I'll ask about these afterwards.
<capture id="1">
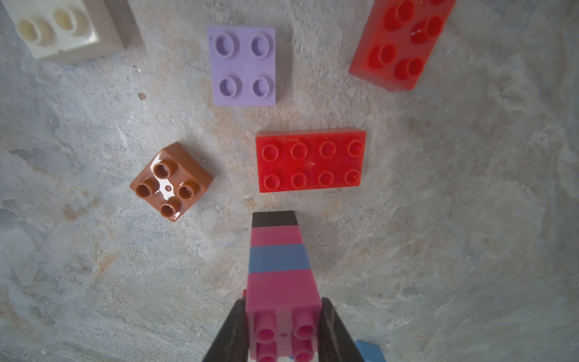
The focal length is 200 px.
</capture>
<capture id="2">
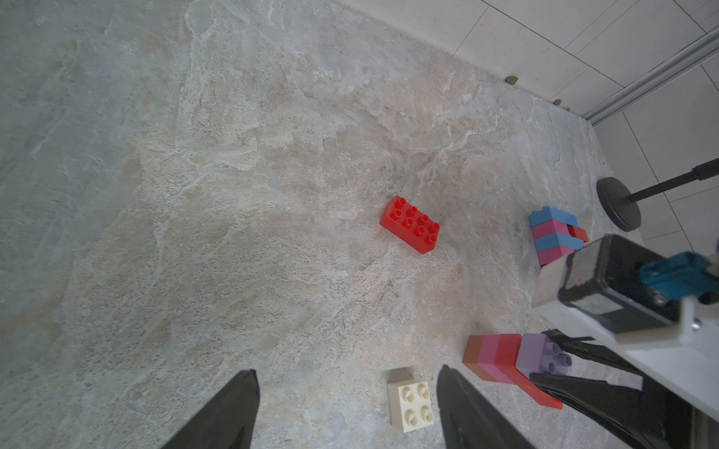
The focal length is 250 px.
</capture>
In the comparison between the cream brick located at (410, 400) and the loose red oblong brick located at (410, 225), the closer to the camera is the cream brick.
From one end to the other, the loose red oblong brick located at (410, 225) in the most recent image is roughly 64 mm.
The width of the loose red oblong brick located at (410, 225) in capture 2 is 35 mm.
